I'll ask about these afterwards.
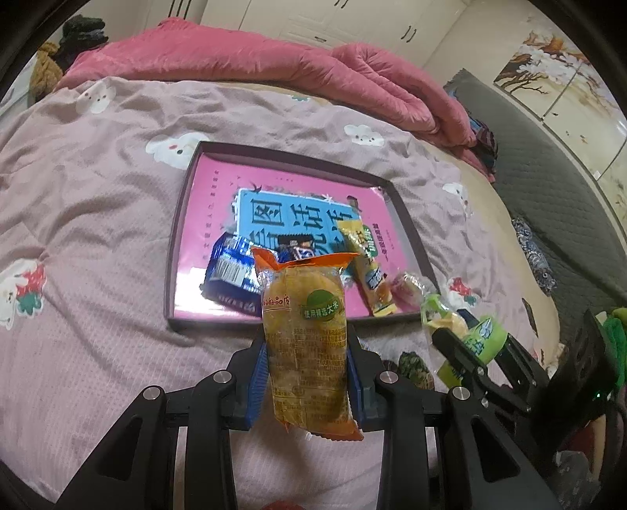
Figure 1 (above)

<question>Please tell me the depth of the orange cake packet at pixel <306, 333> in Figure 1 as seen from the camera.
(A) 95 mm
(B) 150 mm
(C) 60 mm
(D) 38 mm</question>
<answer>(A) 95 mm</answer>
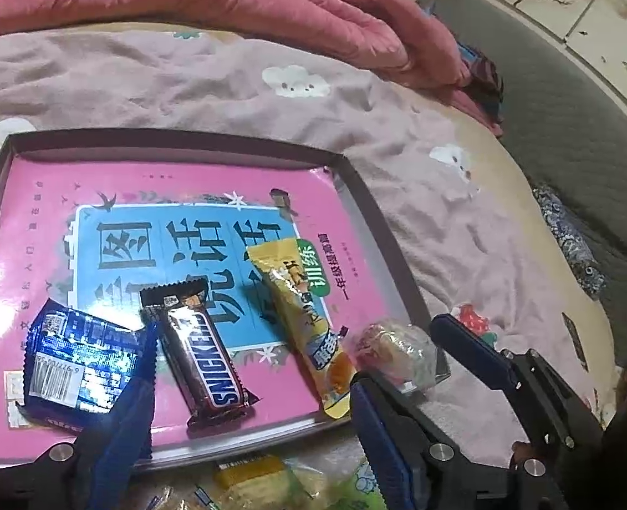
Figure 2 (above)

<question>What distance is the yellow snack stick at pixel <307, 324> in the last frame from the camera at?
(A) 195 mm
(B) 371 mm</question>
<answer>(A) 195 mm</answer>
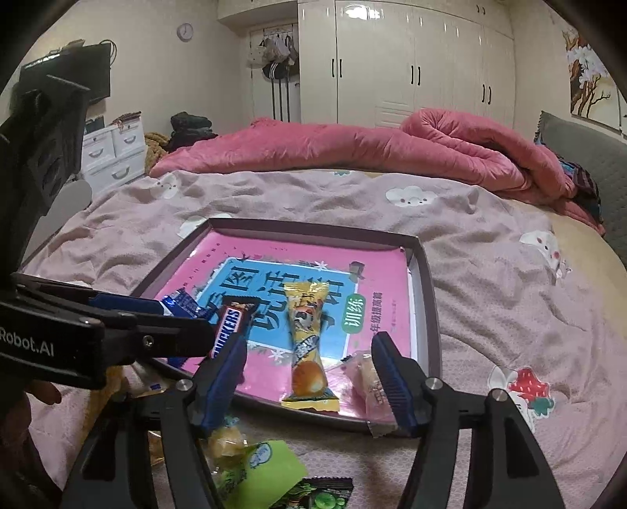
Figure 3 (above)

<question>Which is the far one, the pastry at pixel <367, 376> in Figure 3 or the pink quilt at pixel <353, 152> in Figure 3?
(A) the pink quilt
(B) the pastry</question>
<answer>(A) the pink quilt</answer>
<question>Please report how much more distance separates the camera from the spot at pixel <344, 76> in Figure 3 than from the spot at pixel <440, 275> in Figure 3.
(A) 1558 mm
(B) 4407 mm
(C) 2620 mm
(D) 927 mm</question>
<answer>(A) 1558 mm</answer>
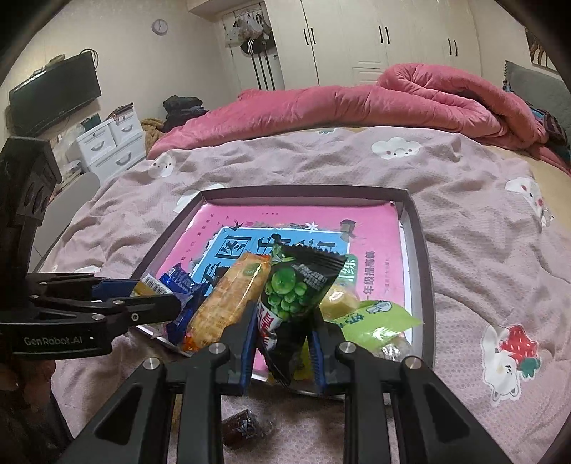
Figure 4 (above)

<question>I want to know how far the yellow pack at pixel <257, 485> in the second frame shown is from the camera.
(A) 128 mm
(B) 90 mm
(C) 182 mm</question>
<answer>(A) 128 mm</answer>
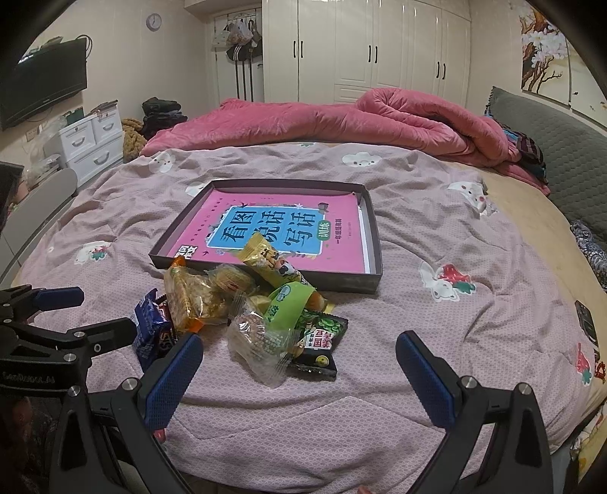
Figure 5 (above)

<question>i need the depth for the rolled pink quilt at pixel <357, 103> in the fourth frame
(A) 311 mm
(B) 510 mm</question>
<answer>(B) 510 mm</answer>
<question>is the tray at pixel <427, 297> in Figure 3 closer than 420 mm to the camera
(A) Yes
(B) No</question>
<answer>(A) Yes</answer>
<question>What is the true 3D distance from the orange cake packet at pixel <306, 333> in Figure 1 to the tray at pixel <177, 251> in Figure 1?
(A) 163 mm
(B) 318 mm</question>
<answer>(A) 163 mm</answer>
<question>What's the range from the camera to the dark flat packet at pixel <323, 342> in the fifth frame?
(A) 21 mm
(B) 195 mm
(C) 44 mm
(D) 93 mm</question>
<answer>(B) 195 mm</answer>
